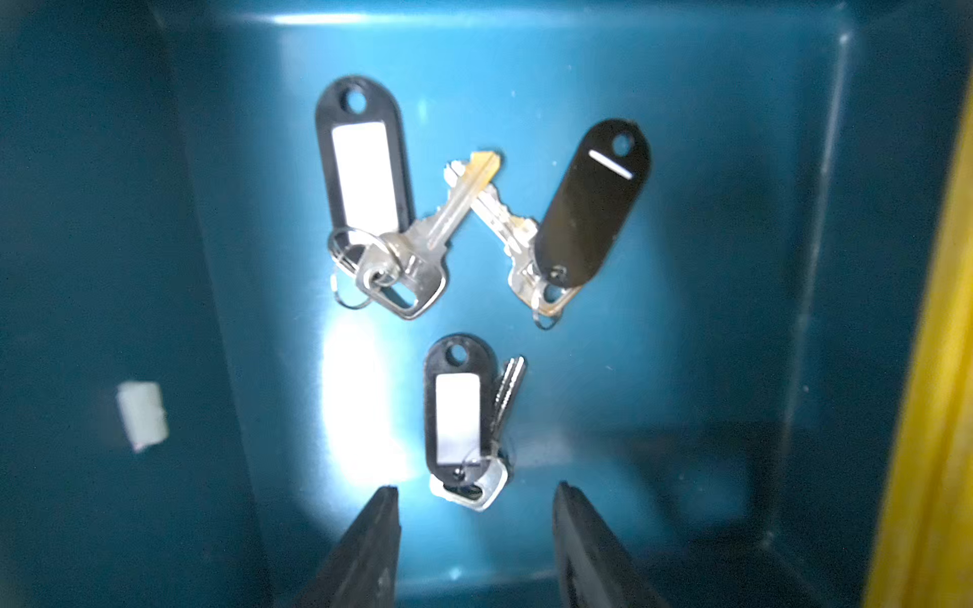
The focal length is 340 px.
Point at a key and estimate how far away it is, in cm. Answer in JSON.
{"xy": [410, 264], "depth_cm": 10.1}
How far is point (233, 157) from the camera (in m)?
0.097
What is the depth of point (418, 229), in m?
0.100
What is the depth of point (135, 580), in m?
0.075
